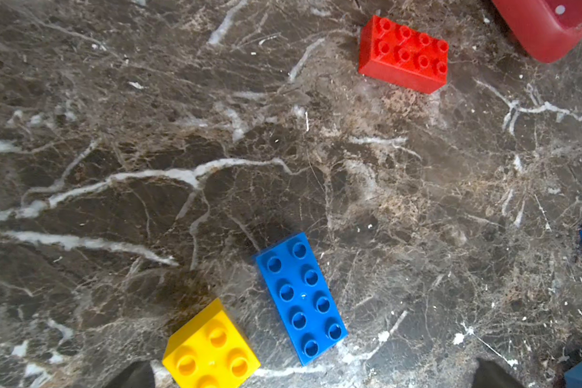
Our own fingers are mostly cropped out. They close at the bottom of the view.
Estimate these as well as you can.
For alignment with the yellow brick, the direction of travel is left.
The approach depth from the fingertips to the yellow brick is about 36 mm.
